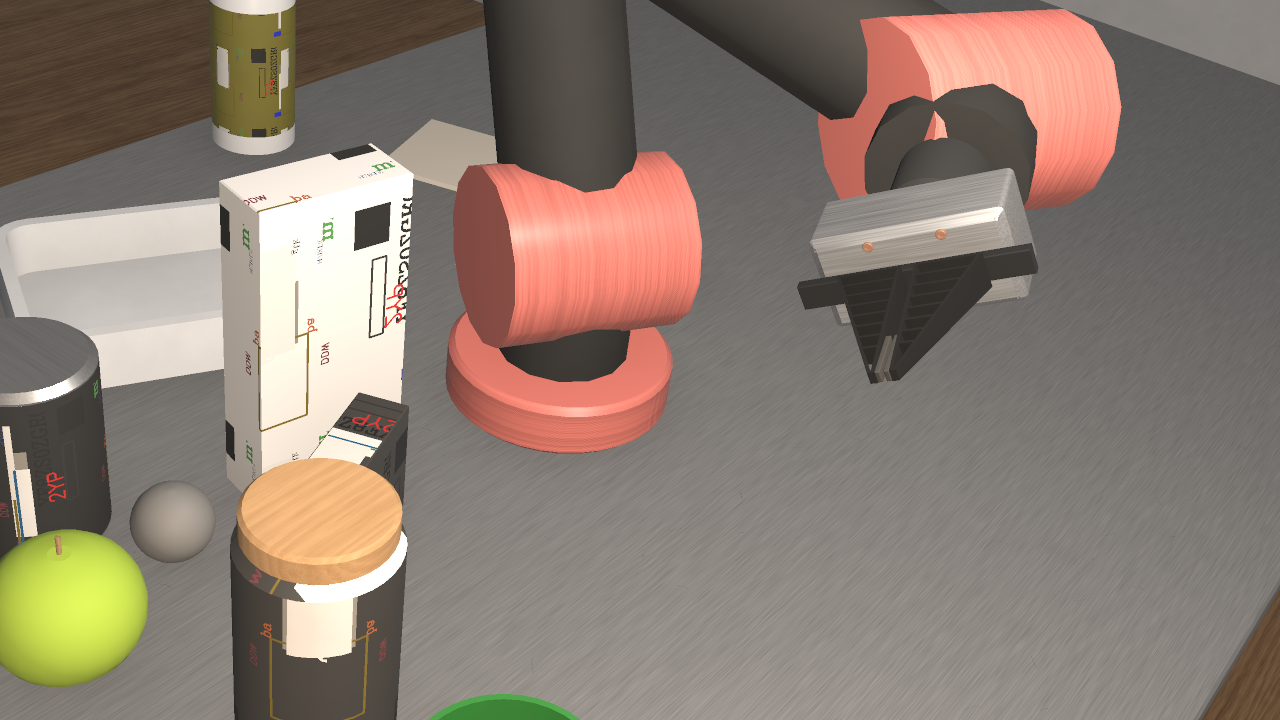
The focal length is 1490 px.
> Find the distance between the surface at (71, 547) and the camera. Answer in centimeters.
69
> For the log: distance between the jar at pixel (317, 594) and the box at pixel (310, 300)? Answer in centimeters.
21
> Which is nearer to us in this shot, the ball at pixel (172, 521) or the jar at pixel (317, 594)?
jar
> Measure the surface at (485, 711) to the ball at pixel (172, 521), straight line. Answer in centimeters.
23
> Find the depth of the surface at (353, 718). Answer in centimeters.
65
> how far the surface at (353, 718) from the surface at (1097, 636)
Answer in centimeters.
42
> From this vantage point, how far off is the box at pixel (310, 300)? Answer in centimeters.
77
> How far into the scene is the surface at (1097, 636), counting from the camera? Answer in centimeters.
83
